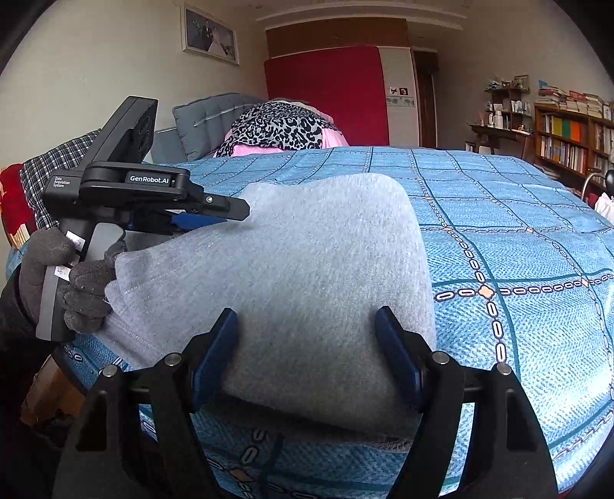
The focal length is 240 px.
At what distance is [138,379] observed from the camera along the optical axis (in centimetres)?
6.1

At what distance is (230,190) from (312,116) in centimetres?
91.7

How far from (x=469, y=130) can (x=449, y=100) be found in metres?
1.18

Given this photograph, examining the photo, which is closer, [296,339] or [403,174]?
[296,339]

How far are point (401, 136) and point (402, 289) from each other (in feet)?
13.15

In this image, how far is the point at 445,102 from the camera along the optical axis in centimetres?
357.0

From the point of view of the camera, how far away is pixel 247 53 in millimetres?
2350

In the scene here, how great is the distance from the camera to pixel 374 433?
0.252 feet

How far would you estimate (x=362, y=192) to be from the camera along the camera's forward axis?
0.21 m

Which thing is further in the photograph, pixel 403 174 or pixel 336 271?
pixel 403 174

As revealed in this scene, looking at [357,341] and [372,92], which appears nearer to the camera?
[357,341]

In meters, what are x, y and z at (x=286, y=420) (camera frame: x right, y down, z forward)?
(-0.008, 0.079, 0.090)

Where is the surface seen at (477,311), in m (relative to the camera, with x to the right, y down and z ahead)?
(0.108, 0.038, 0.114)

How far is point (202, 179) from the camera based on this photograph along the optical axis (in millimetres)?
685

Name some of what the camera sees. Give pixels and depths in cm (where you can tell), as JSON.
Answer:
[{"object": "pants", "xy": [299, 269], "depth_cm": 15.2}, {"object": "blue cover", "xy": [518, 250]}]

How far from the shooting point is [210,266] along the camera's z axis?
6.52 inches

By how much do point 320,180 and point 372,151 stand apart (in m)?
0.53

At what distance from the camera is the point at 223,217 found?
183 mm
